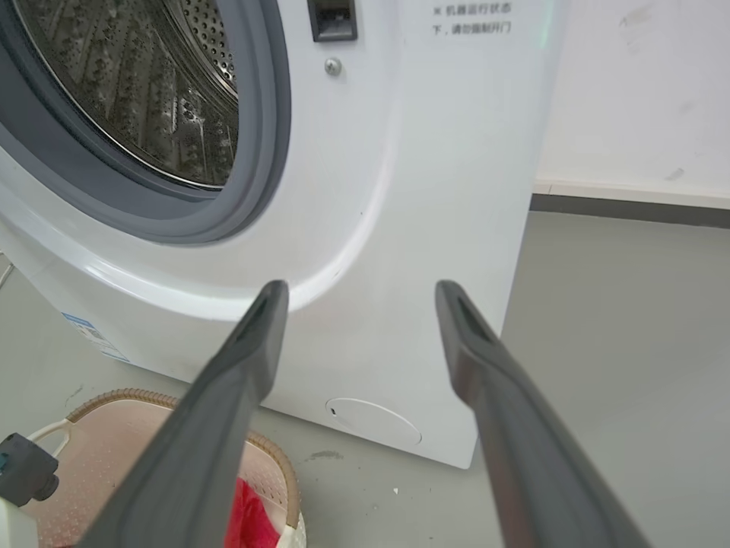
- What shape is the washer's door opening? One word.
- Round
- Depth comparison between the large white front-loading washing machine at x=404, y=227 and the shiny perforated steel drum at x=153, y=84: which is farther?
- the shiny perforated steel drum
- What's the camera's distance to the spot at x=652, y=186?
- ~72 cm
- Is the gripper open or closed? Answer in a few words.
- It is open
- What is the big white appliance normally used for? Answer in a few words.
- Washing clothes
